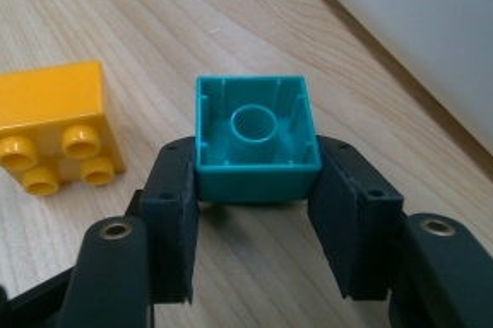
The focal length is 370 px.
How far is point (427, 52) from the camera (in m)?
0.119
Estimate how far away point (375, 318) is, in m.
0.097
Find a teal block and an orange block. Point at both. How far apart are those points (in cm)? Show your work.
Teal block: pixel (257, 152), depth ≈ 8.9 cm
Orange block: pixel (41, 120), depth ≈ 9.1 cm
Offset across the image ≈ 5.3 cm
Depth offset = 9.1 - 8.9 = 0.2 cm
Total distance = √(offset across the image² + depth offset²) = √(5.3² + 0.2²) = 5.3 cm
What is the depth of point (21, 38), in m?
0.148
